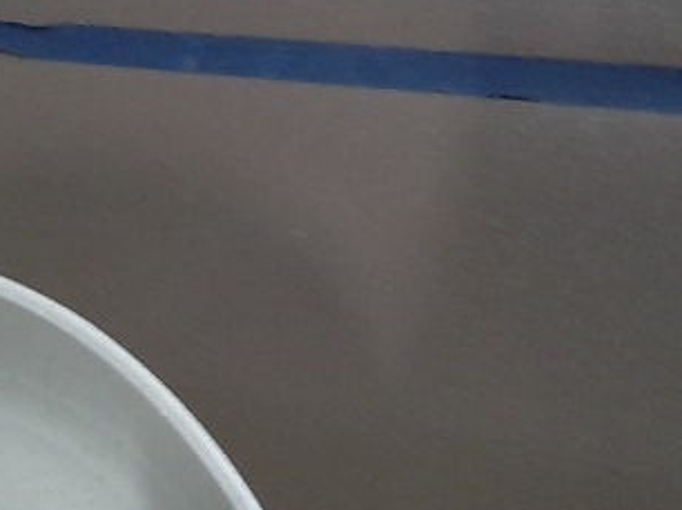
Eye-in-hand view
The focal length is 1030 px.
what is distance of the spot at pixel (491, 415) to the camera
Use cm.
about 22.4 cm
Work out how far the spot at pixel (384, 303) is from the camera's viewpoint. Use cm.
about 23.3 cm
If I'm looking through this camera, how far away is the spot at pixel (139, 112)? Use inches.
about 10.0 in
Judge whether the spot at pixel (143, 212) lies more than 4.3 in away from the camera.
yep
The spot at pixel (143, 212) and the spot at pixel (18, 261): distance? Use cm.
about 3.6 cm
